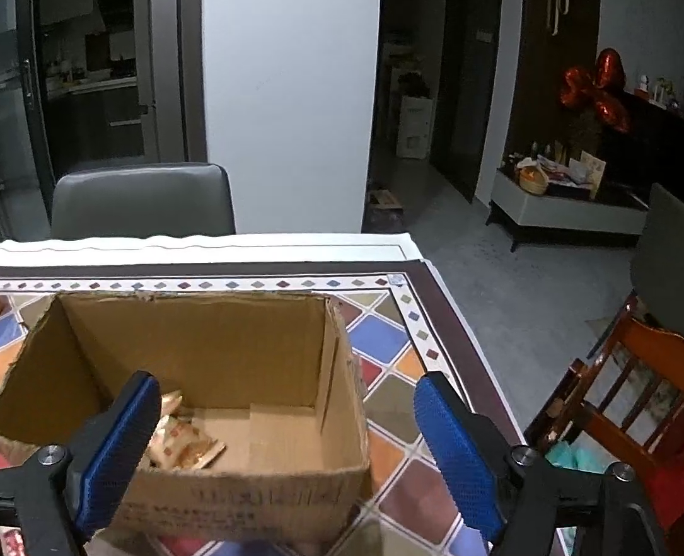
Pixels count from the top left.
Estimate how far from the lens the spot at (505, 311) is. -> 175.0 cm
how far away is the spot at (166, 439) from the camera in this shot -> 28.4 cm
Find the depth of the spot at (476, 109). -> 257.7 cm
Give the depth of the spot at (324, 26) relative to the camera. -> 108.7 cm
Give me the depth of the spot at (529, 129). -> 214.3 cm
